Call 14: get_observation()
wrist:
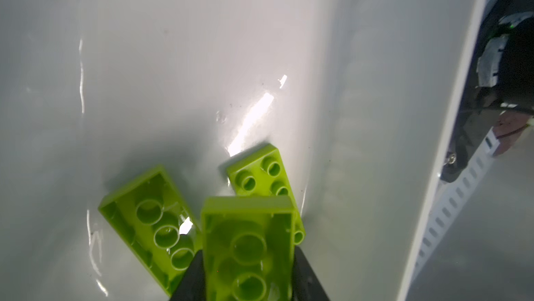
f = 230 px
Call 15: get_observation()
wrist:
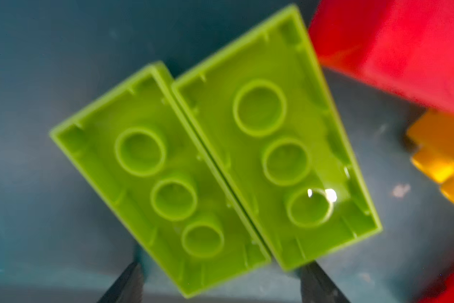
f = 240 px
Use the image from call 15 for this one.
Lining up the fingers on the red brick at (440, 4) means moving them 35mm to the right and 87mm up.
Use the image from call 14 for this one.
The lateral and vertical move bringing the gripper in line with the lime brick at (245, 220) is 0mm to the left and 25mm up.
